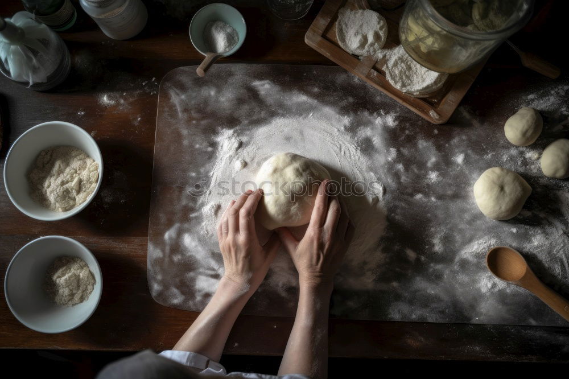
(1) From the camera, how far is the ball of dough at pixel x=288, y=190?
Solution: Around 0.676 meters.
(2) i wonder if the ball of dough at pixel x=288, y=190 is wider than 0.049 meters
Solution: Yes.
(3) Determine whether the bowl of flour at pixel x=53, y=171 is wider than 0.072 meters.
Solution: Yes.
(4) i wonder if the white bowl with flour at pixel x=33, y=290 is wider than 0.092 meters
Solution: Yes.
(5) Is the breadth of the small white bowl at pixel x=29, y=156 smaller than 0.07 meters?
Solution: No.
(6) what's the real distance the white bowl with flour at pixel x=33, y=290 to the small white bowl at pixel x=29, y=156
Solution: Around 0.208 meters.
